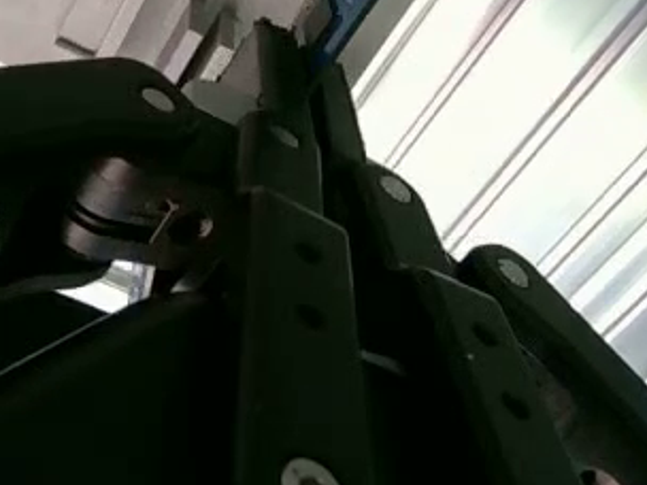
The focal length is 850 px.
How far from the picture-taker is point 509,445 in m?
0.086

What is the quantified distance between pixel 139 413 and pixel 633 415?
66mm

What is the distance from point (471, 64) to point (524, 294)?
162 millimetres

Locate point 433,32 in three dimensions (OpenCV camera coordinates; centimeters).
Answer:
(3.4, -6.6, 26.5)

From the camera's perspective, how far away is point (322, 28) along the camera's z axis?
0.510ft

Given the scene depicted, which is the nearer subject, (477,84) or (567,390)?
(567,390)

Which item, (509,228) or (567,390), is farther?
(509,228)

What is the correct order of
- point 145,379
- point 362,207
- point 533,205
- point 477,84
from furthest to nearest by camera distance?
point 533,205
point 477,84
point 362,207
point 145,379

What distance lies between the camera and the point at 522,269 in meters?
0.134

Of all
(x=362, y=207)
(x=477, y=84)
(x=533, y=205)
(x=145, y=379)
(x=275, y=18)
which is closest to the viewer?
(x=145, y=379)

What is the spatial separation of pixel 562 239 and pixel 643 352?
0.233 feet

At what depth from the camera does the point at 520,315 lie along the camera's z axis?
12.3 cm

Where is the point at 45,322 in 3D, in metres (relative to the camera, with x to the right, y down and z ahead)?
(-0.034, 0.010, 0.101)

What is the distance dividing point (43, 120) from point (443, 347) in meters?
0.053

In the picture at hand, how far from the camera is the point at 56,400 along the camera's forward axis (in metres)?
0.072

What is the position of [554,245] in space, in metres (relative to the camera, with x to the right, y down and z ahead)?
(0.084, 0.000, 0.323)

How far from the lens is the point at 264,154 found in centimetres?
11.6

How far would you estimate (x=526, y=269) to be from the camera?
0.135 metres

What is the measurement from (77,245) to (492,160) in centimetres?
21.0

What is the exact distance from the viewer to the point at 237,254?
0.094 meters

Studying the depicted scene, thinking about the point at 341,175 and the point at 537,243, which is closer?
the point at 341,175

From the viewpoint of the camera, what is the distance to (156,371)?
0.081 metres

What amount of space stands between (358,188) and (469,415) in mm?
49
